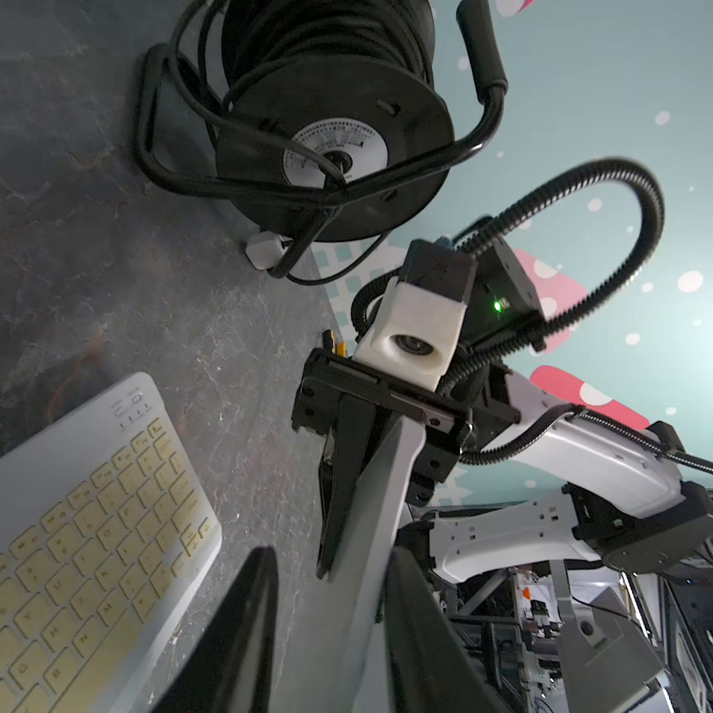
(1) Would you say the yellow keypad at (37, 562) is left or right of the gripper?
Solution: left
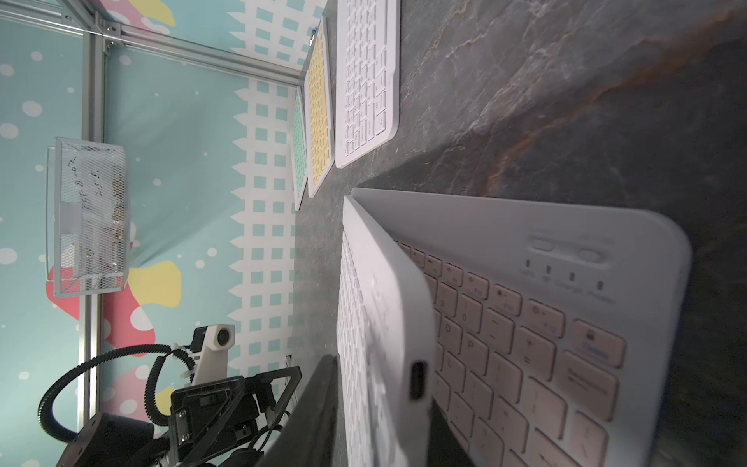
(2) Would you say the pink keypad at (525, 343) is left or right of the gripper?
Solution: right
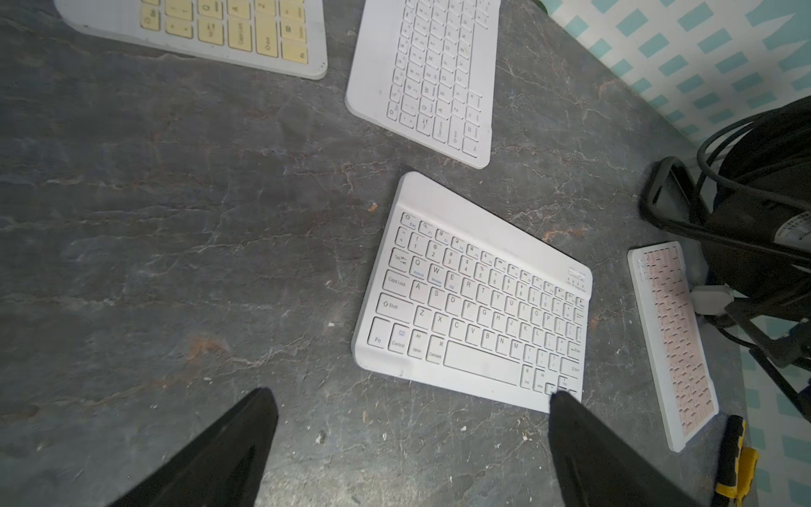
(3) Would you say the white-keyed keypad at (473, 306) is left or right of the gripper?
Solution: right
